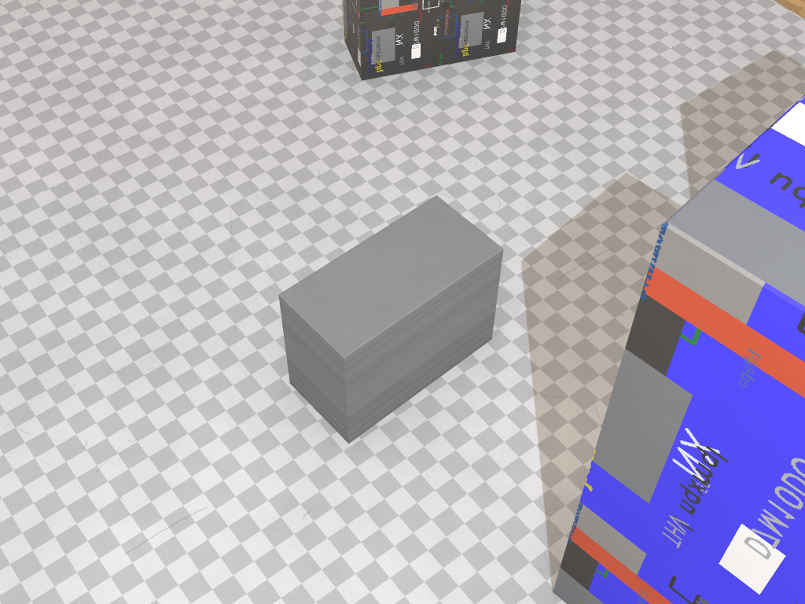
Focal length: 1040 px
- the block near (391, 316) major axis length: 107 mm.
